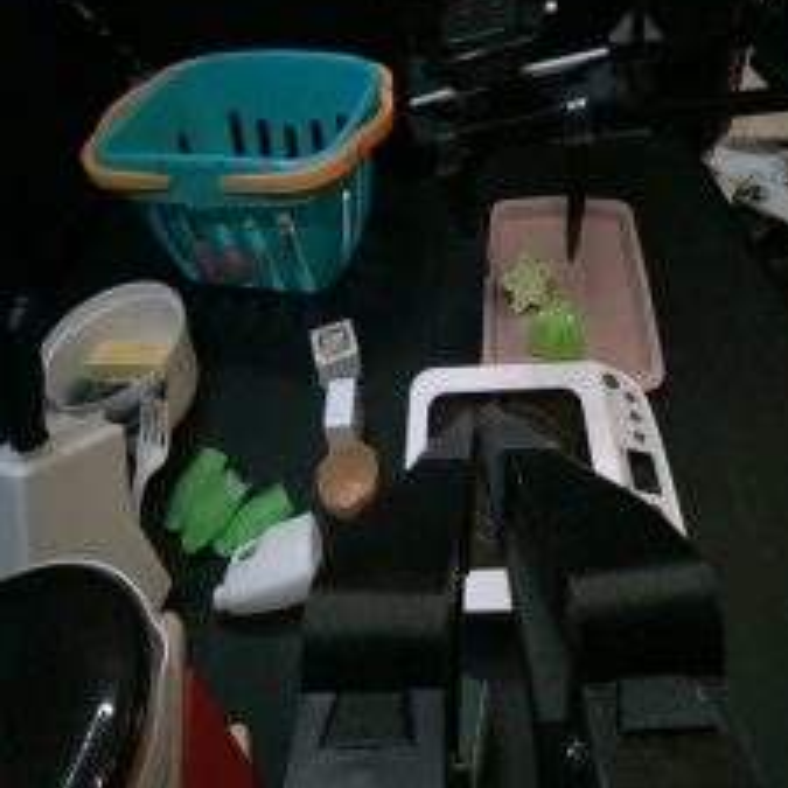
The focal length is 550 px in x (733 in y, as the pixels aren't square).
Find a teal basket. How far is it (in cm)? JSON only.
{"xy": [246, 141], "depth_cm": 57.4}
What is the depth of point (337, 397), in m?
0.387
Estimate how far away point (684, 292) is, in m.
0.481
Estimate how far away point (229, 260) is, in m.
0.486
